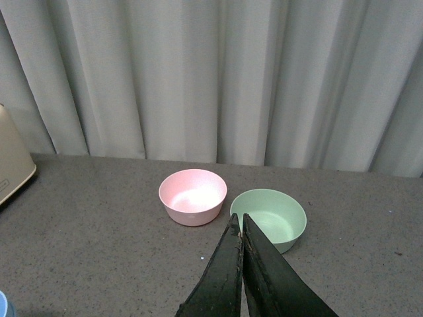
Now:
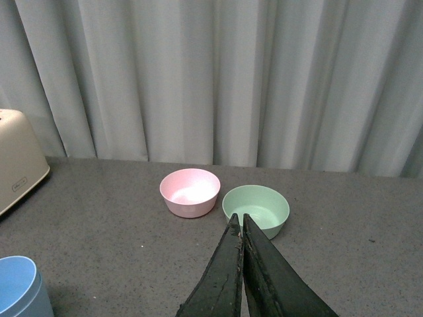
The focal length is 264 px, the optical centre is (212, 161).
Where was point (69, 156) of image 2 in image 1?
[59, 153]
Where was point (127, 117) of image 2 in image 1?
[122, 111]
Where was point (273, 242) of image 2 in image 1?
[287, 254]
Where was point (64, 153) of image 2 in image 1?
[53, 149]
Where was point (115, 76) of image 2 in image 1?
[107, 65]
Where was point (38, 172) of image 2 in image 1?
[21, 172]
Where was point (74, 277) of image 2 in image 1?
[60, 300]
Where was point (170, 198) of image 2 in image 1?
[171, 203]
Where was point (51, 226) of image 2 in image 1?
[36, 236]
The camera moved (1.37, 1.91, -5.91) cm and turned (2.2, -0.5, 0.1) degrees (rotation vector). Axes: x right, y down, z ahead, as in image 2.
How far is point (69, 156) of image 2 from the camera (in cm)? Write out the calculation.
In image 1: (59, 153)
Lens distortion: small
With the camera's turn undone = (59, 153) rotated by (-2.2, 0.5, -0.1) degrees = (62, 163)
Parallax in x = 62 - 69 = -7 px, too small to triangulate
Depth ≈ 71.1 cm
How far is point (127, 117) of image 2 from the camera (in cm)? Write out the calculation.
In image 1: (122, 111)
Lens distortion: small
With the camera's turn undone = (122, 111) rotated by (-2.2, 0.5, -0.1) degrees = (125, 122)
Parallax in y = 122 - 117 = 5 px, too small to triangulate
Depth ≈ 61.9 cm
